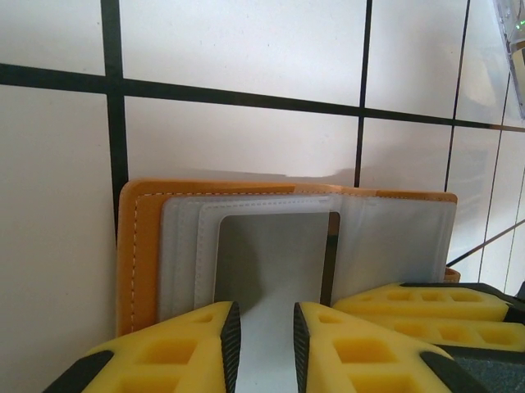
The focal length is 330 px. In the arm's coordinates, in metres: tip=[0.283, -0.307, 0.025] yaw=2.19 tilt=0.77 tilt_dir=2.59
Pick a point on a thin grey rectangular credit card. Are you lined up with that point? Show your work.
Thin grey rectangular credit card: pixel (271, 254)
Going straight down, the gripper lands at: (248, 305)
Error right in the picture: about 0.009 m
Error up in the picture: about 0.014 m
Picture right, in the arm's axes = (cos(yaw), sin(yaw)) = (cos(2.19), sin(2.19)) = (-0.580, 0.814)
Picture up, in the arm's axes = (-sin(yaw), cos(yaw)) = (-0.814, -0.580)
Move = error right * picture right + error up * picture up = 0.009 * (-0.580, 0.814) + 0.014 * (-0.814, -0.580) = (-0.017, -0.001) m
Goal = tip + move = (0.283, -0.307) + (-0.017, -0.001) = (0.266, -0.308) m
Distance to move = sqrt((-0.017)^2 + (-0.001)^2) = 0.017 m
Lined up (within 0.02 m)? 0.017 < 0.02, so yes
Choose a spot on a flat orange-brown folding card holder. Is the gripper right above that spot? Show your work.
Flat orange-brown folding card holder: pixel (139, 246)
Going straight down, the gripper lands at: (248, 305)
Error right in the picture: about -0.031 m
Error up in the picture: about 0.025 m
Picture right, in the arm's axes = (cos(yaw), sin(yaw)) = (cos(2.19), sin(2.19)) = (-0.580, 0.814)
Picture up, in the arm's axes = (-sin(yaw), cos(yaw)) = (-0.814, -0.580)
Move = error right * picture right + error up * picture up = -0.031 * (-0.580, 0.814) + 0.025 * (-0.814, -0.580) = (-0.002, -0.040) m
Goal = tip + move = (0.283, -0.307) + (-0.002, -0.040) = (0.281, -0.347) m
Distance to move = sqrt((-0.002)^2 + (-0.040)^2) = 0.040 m
Lined up (within 0.02 m)? 0.040 >= 0.02, so no
